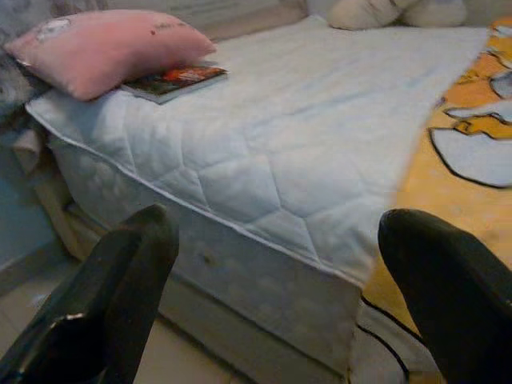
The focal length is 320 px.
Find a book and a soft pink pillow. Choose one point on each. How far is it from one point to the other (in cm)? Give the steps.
Book: at (161, 88), depth: about 61.1 cm
Soft pink pillow: at (86, 52), depth: about 59.9 cm
Offset in the image plane: about 15.3 cm
Depth offset = 61.1 - 59.9 = 1.2 cm
Distance = sqrt(offset in the image plane^2 + depth offset^2) = sqrt(15.3^2 + 1.2^2) = 15.3 cm
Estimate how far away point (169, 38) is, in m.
0.704
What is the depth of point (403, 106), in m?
0.499
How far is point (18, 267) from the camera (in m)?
0.949
